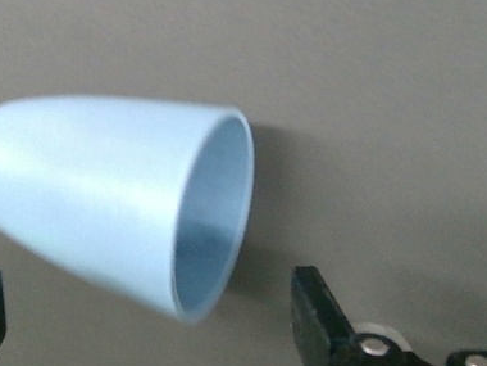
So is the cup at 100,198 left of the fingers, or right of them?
left
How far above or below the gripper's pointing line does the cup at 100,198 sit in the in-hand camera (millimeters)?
34 up
